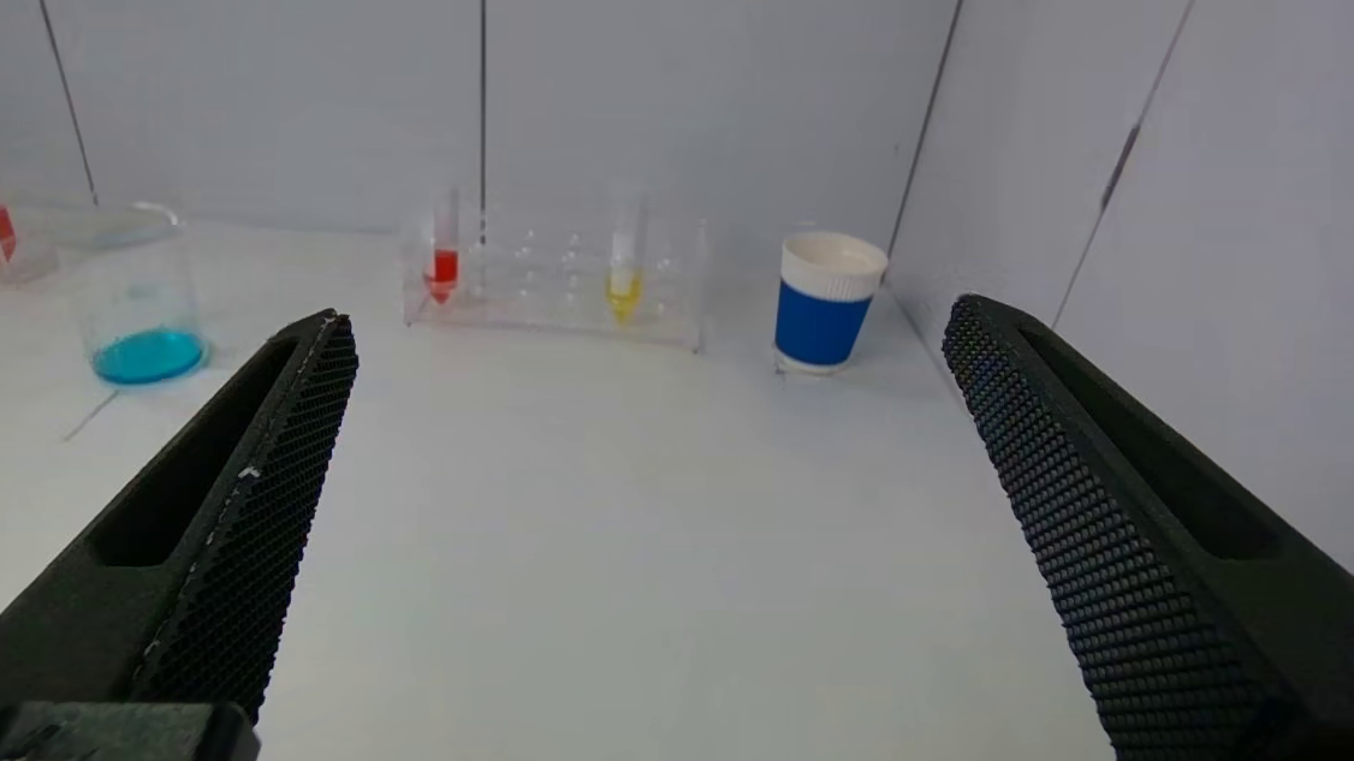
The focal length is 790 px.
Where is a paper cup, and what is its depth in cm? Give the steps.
Pixel: (832, 263)
Endpoints: (824, 373), (836, 234)
Span in the image = √((836 − 824)² + (373 − 234)²) = 140 px
Physical span ≈ 10.9 cm
Depth = focal length × physical span ÷ span in the image = 790 × 10.9 ÷ 140 = 61.5 cm
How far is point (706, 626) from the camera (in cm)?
39.0
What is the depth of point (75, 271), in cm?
48.0
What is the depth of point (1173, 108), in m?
0.383
